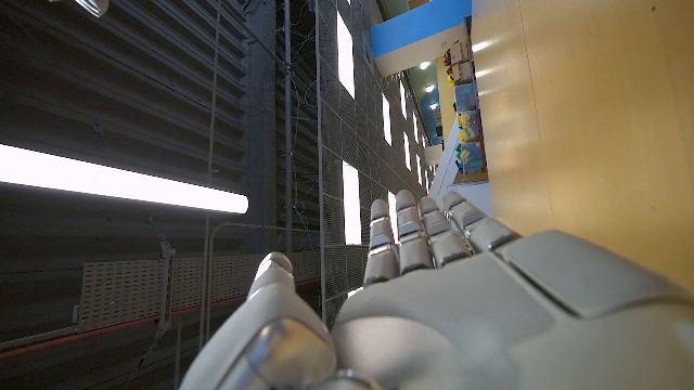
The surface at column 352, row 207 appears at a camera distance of 3.73 m.
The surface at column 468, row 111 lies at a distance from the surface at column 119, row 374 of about 4.73 m.
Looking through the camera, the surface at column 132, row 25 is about 2.16 m away.
